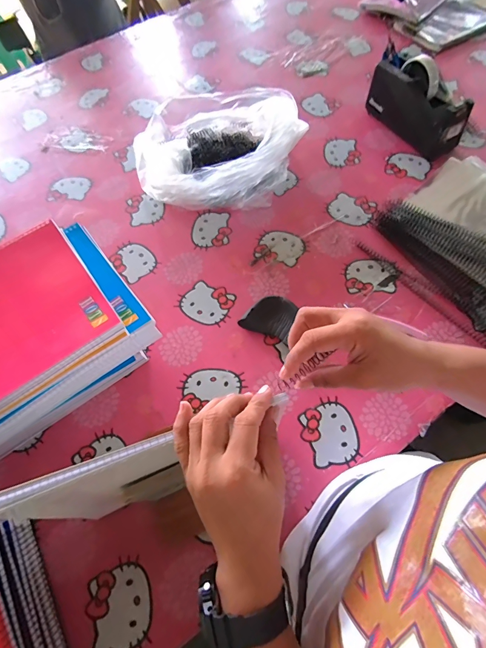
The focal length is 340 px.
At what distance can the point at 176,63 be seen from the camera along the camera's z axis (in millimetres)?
874

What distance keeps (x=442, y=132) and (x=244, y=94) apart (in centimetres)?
37.1

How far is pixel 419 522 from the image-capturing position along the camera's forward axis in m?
0.222

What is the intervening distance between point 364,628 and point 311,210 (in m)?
0.583

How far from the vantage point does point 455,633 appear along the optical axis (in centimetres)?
17.0

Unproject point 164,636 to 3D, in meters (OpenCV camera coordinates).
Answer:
(-0.088, 0.349, 0.382)

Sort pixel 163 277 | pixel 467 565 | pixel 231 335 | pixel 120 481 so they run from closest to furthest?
pixel 467 565
pixel 120 481
pixel 231 335
pixel 163 277

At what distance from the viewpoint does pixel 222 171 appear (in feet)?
1.897

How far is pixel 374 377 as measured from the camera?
27.0 cm

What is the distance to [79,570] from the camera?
0.410m

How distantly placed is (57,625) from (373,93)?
991mm

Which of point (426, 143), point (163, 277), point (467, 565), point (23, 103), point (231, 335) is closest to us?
point (467, 565)

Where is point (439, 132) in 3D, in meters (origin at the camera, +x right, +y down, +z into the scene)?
(0.358, -0.350, 0.626)

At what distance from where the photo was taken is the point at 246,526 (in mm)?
233

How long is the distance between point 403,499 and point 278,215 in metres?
0.508

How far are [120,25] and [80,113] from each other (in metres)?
1.062

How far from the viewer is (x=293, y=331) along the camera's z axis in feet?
0.959

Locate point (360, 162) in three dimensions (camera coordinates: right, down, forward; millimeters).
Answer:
(234, -322, 680)

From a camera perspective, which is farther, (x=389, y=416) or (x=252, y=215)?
(x=252, y=215)

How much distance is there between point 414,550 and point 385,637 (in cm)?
4.9

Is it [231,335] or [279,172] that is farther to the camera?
[279,172]

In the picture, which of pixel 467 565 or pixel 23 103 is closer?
pixel 467 565

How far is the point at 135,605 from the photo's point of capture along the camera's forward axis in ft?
1.291
